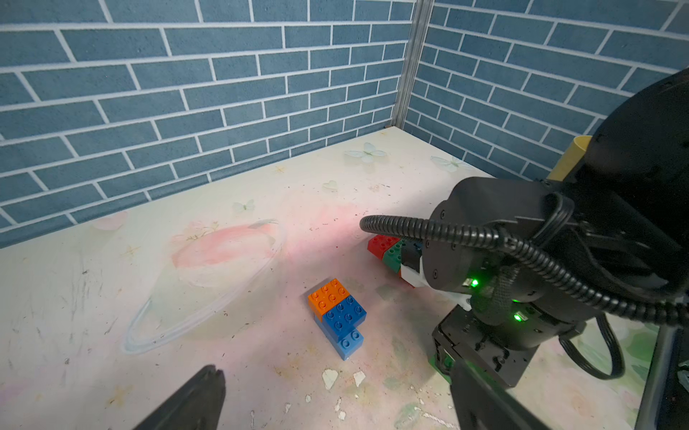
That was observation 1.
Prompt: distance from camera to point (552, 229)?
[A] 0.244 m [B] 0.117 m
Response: B

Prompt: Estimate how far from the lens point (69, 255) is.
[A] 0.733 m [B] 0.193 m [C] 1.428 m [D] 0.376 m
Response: D

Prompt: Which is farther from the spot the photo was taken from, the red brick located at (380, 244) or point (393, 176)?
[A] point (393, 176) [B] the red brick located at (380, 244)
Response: A

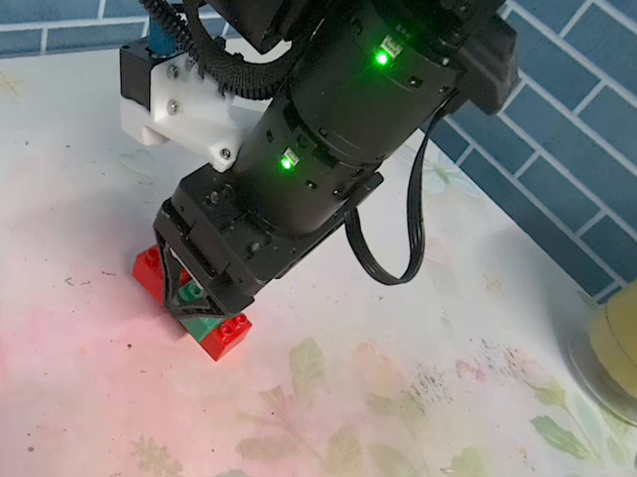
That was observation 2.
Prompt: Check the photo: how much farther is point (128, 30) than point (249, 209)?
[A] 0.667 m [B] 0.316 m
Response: B

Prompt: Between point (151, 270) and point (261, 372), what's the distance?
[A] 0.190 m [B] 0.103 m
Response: B

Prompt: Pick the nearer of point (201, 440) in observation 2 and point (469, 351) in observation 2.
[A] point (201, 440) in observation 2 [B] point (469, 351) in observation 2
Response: A

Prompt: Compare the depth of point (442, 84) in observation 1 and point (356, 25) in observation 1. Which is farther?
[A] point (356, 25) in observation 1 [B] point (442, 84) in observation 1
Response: B

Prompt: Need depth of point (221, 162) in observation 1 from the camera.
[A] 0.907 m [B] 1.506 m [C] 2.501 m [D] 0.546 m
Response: D

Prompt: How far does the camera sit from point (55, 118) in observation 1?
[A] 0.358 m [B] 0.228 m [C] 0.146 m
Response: A

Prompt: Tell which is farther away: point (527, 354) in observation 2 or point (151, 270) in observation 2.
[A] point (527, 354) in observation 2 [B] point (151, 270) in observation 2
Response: A

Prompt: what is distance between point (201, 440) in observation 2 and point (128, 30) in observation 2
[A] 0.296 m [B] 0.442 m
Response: B

